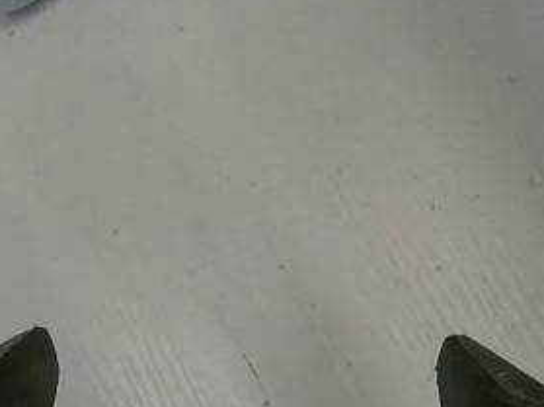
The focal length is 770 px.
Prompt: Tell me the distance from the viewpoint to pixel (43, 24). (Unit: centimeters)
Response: Roughly 32.4 cm from the viewpoint.

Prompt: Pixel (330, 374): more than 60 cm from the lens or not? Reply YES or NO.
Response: NO

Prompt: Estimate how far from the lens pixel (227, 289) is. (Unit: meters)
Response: That's 0.297 m.

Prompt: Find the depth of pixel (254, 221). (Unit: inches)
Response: That's 11.8 in.

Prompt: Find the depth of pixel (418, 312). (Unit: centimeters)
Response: Approximately 28.7 cm.

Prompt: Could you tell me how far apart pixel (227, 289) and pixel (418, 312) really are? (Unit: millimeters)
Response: They're about 74 mm apart.

